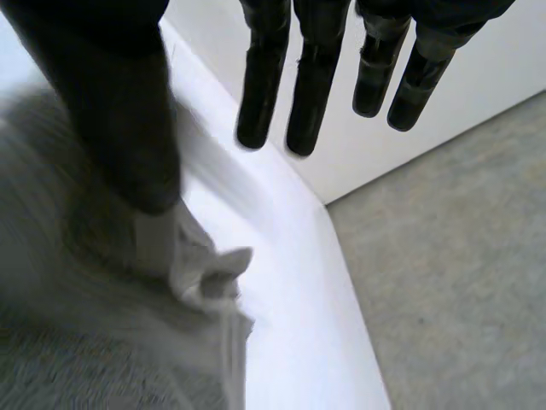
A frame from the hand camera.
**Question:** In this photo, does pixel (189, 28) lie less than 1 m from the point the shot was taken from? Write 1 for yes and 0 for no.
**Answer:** 1

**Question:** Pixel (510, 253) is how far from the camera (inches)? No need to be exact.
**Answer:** 23

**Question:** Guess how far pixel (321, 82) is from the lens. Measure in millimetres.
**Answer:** 132

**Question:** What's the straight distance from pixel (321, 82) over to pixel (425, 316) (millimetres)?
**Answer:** 593

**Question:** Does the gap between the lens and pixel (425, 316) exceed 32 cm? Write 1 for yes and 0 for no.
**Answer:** 1

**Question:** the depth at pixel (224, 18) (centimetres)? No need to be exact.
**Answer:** 55

